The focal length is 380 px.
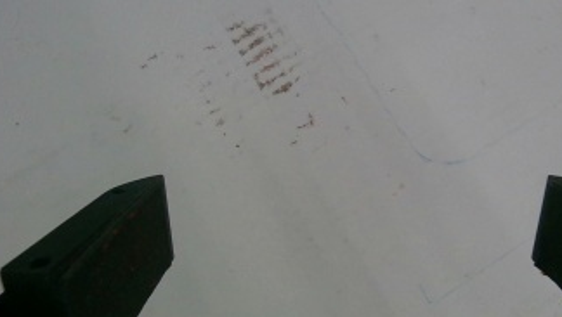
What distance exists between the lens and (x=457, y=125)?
281 millimetres

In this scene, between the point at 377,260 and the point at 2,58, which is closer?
the point at 377,260

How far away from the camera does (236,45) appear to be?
30.3 centimetres

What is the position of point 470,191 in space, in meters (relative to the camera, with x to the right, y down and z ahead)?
(0.141, 0.024, 0.267)

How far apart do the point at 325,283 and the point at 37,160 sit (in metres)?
0.223

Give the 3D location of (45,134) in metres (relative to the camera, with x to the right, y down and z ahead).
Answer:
(-0.170, -0.017, 0.289)

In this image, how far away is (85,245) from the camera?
66 millimetres

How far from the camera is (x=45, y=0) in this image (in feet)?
1.041

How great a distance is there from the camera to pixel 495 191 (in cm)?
26.7

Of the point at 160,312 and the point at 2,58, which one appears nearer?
the point at 160,312

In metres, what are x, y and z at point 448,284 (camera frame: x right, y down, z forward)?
(0.117, 0.089, 0.251)

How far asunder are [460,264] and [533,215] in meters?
0.068

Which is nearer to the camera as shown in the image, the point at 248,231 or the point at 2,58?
the point at 248,231

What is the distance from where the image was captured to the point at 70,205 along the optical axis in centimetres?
27.5

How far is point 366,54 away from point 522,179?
0.505 feet

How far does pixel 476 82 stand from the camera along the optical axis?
0.289 meters

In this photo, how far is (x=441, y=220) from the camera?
0.862 ft

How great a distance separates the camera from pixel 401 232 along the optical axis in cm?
26.2

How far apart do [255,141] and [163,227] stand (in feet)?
0.631

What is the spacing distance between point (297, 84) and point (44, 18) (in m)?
0.206

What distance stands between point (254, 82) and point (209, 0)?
81mm
